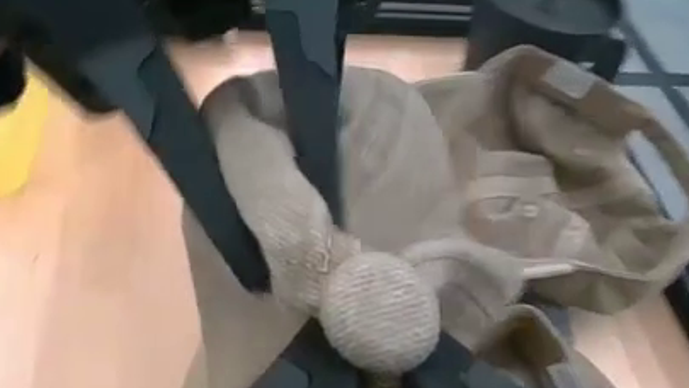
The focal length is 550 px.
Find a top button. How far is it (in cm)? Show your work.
Pixel: (378, 308)
Edge pixels: (336, 270), (424, 357)
Size in pixels = sqrt((424 - 336)^2 + (357 - 270)^2) = 124 px
Actual size ≈ 1.8 cm
Distance = focal length * actual size / size in pixels = 550 * 1.8 / 124 = 8.0 cm
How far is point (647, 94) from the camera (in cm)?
189.3
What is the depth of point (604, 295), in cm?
35.0
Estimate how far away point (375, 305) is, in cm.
7.7
